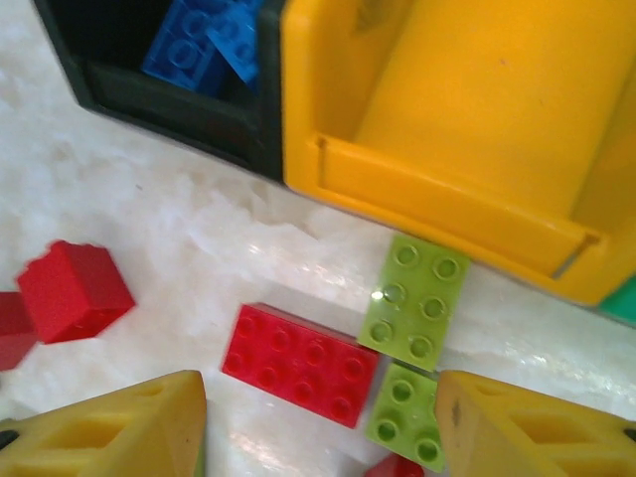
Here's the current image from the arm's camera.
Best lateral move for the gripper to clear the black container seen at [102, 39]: right.
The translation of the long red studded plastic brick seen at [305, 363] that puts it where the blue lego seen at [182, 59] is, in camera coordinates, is 6.1 centimeters left, 14.0 centimeters up and 2.7 centimeters forward.
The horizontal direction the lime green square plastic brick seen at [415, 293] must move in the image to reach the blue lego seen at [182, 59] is left.
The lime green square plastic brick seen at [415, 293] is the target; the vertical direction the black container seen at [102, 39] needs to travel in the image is down.
